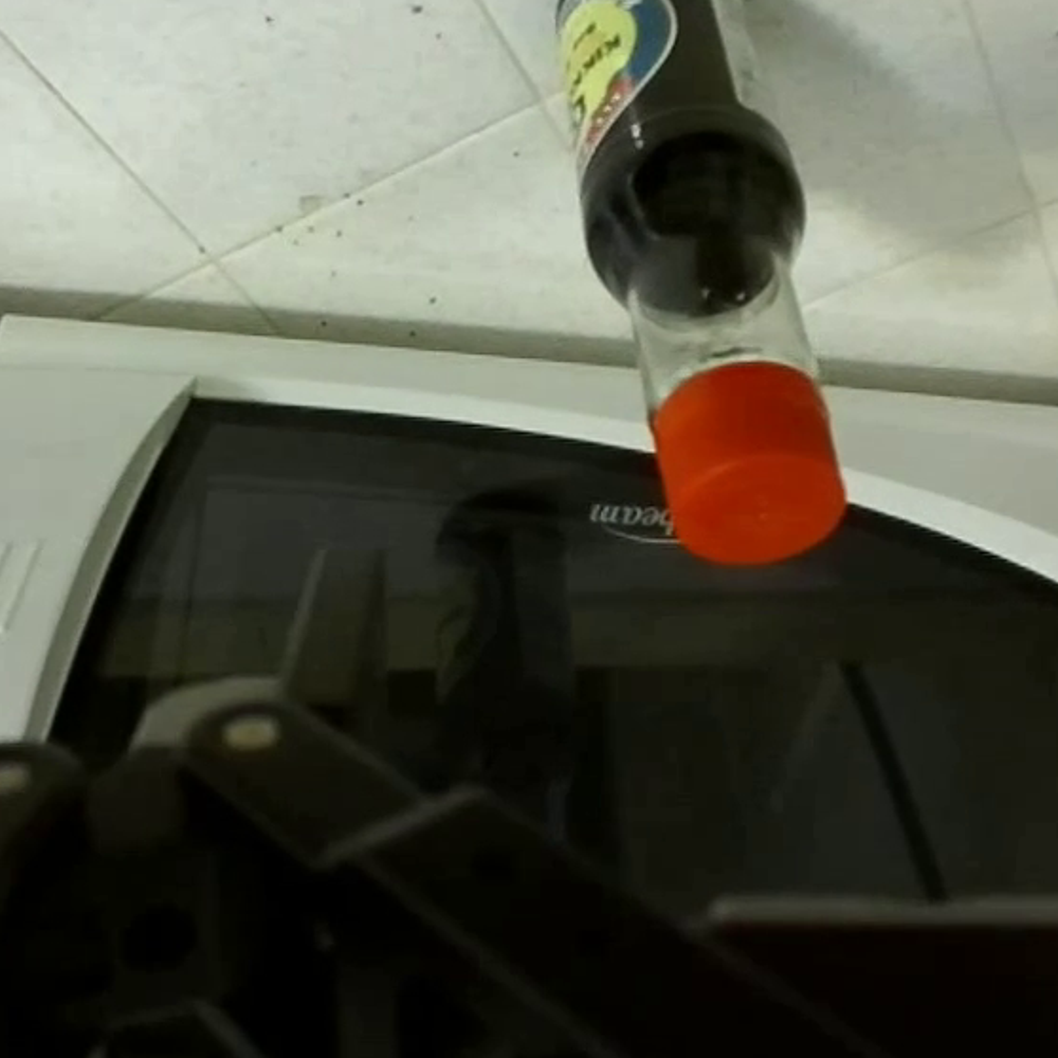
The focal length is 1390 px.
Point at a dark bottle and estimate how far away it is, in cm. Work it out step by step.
Pixel: (694, 213)
Edges: (593, 260), (801, 230)
Apparent size = sqrt((801 - 593)**2 + (260 - 230)**2) = 210 px
True size ~ 4.3 cm
Distance = focal length * true size / apparent size = 1390 * 4.3 / 210 = 28.5 cm
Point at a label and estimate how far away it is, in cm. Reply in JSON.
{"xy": [619, 10], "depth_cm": 32.0}
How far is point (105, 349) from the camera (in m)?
0.394
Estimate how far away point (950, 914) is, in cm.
9.8
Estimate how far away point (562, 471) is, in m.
0.402
